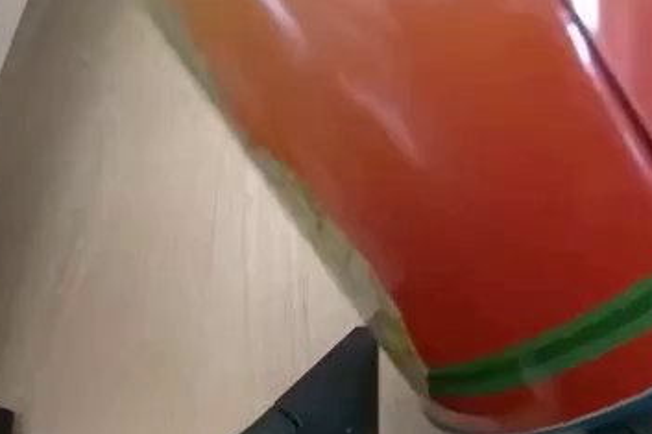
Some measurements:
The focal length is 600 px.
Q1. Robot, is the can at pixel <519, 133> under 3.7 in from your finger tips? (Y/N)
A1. Y.

